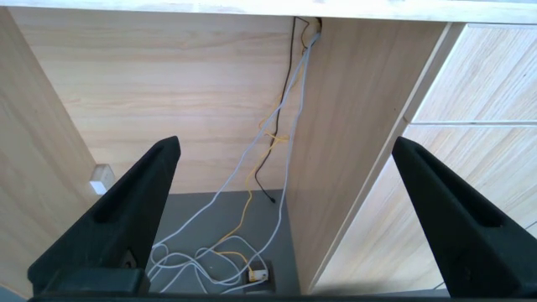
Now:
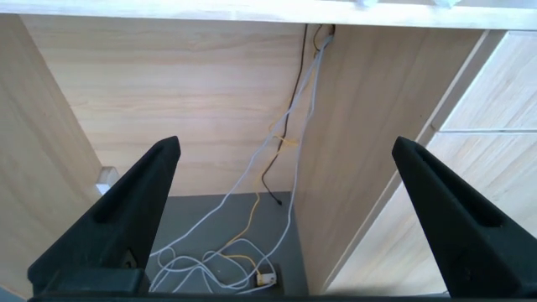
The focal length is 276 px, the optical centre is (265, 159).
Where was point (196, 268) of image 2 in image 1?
[189, 264]
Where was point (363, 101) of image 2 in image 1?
[345, 96]
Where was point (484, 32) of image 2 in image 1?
[447, 24]
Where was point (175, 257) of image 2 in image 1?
[168, 254]
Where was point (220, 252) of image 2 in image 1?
[212, 249]
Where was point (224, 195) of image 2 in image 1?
[215, 193]
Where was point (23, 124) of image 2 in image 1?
[15, 120]
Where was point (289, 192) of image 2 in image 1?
[281, 190]
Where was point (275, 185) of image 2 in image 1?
[268, 183]
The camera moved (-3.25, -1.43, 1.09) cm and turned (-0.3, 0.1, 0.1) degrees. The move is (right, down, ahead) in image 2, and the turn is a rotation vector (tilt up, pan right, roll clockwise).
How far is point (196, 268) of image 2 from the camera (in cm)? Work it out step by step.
In image 1: (189, 264)
Lens distortion: small
Without the rotation = (189, 264) rotated by (0.3, -0.1, -0.1) degrees = (189, 263)
Shift in x = 189 - 196 = -7 px, too small to triangulate
Estimated depth ~ 100.1 cm
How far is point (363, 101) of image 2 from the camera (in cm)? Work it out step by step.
In image 1: (345, 96)
Lens distortion: small
Without the rotation = (345, 96) rotated by (0.3, -0.1, -0.1) degrees = (344, 94)
Shift in x = 344 - 363 = -19 px
Pixels from centre = 344 - 265 = 79 px
Depth = (focal length * move right - pixels from centre * move ahead) / shift = (276 * (-3.25) - 79 * 1.09) / (-19) = (-897 - 86.11) / (-19) = -983.11 / (-19) = 51.7 cm
